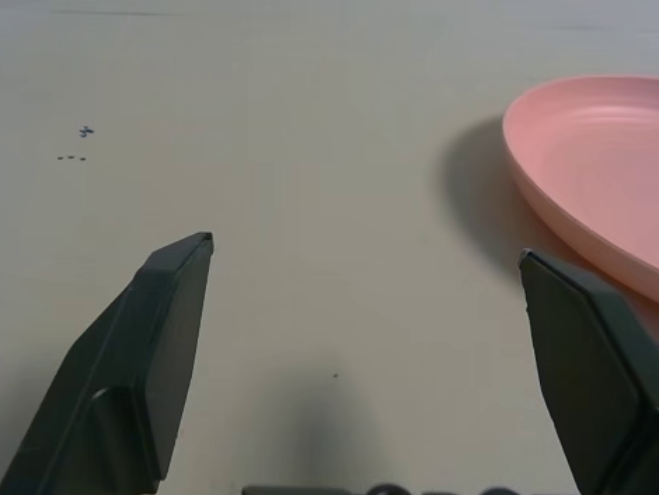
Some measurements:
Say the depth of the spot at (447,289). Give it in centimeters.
about 21.8 cm
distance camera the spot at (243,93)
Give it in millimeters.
about 328 mm
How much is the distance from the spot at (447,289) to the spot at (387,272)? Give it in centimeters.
about 2.5 cm
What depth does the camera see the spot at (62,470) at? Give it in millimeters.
about 68 mm
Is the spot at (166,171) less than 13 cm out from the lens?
nope
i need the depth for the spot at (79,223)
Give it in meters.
about 0.240 m
